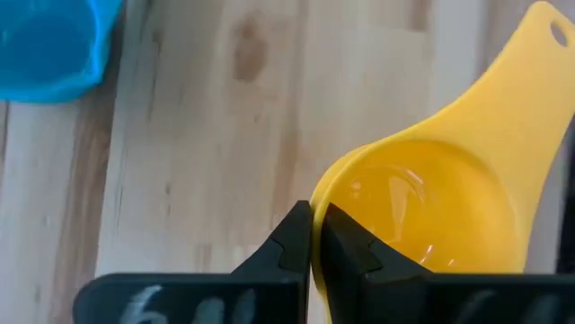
How far does the camera sit from point (x=487, y=241)? -> approx. 123 millimetres
How far back from the lens is point (x=153, y=103)? -> approx. 152 millimetres
quick q: point (x=168, y=229) farther from cam than point (x=487, y=197)? (yes/no) -> yes
the camera and point (x=382, y=157) more than 200 millimetres apart? (yes/no) -> no
Please report the distance between the lens and point (x=490, y=266). -> approx. 121 millimetres
